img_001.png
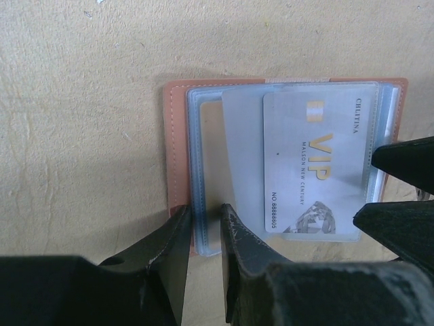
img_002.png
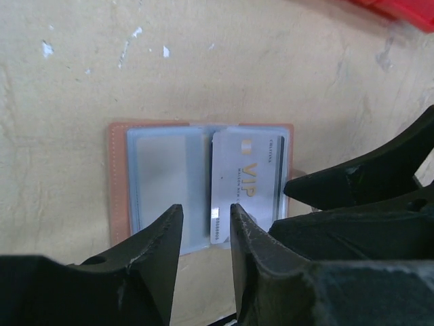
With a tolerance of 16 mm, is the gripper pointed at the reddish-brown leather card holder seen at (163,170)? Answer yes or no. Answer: no
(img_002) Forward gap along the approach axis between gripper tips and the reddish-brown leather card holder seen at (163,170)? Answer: 47 mm
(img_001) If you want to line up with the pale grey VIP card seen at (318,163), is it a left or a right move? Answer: right
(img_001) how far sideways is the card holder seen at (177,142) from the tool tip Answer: 14 mm to the left
